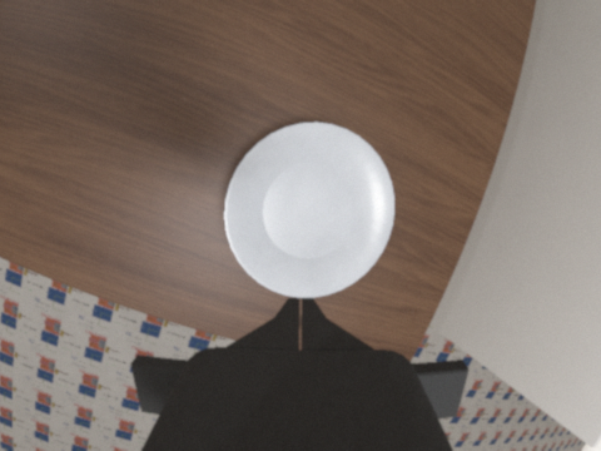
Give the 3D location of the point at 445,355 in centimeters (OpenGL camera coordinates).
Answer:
(74.0, -66.1, -170.5)

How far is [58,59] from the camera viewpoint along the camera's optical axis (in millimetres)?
266

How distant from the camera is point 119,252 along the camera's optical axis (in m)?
0.318

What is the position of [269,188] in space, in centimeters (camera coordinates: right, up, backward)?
(-2.9, 3.4, -34.1)

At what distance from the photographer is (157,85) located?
0.978 feet

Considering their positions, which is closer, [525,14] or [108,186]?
[108,186]

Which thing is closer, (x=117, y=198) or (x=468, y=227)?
(x=117, y=198)

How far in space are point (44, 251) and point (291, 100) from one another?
280 mm

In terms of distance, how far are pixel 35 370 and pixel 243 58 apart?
156.0cm

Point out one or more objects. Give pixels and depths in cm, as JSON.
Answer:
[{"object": "plate", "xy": [309, 209], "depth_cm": 35.5}]

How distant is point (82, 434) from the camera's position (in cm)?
128.0

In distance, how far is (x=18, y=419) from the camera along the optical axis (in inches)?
46.54

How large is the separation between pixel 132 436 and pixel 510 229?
65.25 inches

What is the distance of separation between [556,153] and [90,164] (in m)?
0.808

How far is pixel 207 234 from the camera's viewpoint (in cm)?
33.7

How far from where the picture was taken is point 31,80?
0.262 m

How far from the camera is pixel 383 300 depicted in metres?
0.403
